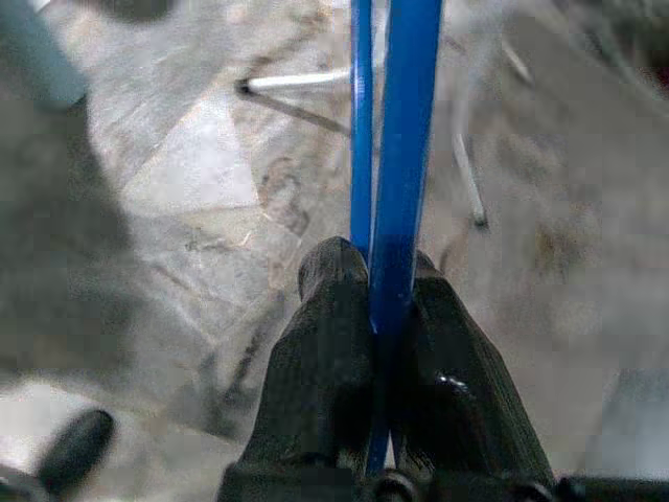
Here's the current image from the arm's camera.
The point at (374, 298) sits 6.6 cm from the camera.
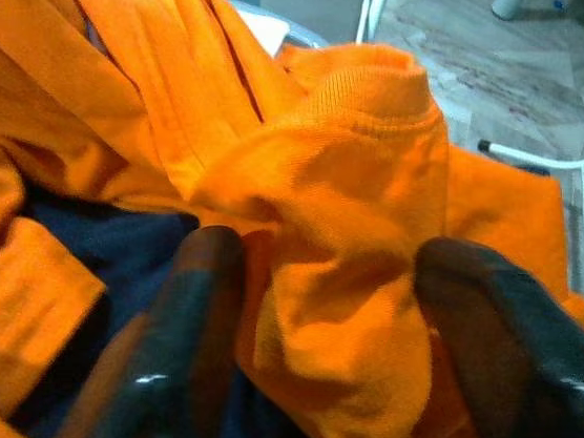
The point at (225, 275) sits 8.3 cm from the camera.
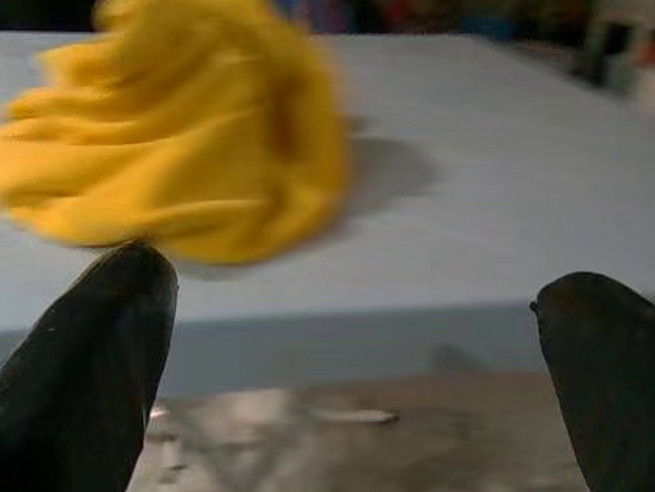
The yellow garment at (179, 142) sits 25.9 cm from the camera.
